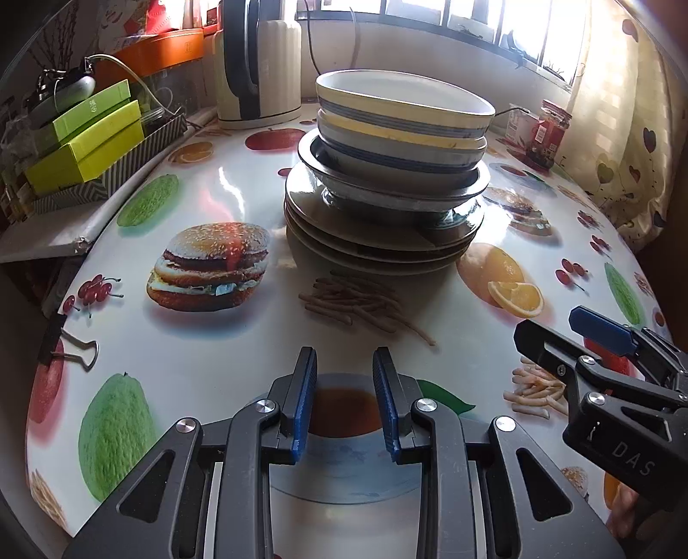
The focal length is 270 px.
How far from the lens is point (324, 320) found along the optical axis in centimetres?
15.0

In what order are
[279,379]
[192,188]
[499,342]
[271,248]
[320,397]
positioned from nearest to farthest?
[279,379] < [320,397] < [499,342] < [271,248] < [192,188]

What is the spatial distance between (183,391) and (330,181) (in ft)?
0.460

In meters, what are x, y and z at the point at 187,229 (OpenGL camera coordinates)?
(-0.130, 0.049, -0.191)

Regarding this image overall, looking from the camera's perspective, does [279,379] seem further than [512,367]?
No

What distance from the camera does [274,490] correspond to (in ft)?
0.306

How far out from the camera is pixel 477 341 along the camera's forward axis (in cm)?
14.5

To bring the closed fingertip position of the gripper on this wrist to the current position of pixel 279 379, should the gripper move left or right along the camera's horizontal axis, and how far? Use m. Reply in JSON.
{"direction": "left", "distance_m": 0.024}

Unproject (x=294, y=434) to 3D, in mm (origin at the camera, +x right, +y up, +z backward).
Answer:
(-14, -44, -70)

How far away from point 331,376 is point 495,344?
0.341ft

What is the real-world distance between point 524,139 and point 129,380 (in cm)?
69.1

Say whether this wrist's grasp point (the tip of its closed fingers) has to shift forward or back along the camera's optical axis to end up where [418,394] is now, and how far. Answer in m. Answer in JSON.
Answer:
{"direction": "back", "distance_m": 0.044}

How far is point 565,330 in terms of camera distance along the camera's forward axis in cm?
15.1

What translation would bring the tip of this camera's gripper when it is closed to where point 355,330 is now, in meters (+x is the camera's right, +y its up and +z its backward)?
(0.008, 0.011, -0.017)

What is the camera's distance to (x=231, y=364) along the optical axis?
0.130 metres

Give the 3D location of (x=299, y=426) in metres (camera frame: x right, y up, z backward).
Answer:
(-0.013, -0.042, -0.072)

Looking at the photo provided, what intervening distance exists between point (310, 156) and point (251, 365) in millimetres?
125

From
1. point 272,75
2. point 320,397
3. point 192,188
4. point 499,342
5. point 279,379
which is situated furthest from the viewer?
point 272,75

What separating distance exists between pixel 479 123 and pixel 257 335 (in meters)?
0.167

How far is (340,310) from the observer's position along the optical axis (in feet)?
0.506

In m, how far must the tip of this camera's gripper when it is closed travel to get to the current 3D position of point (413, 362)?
0.040

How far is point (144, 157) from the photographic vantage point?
28.0cm

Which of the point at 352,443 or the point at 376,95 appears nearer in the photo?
the point at 352,443

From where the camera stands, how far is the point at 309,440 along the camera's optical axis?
0.110m

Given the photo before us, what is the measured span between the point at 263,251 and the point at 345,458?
0.462 feet

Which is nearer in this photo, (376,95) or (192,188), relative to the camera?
(376,95)

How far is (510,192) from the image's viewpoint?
0.266 m
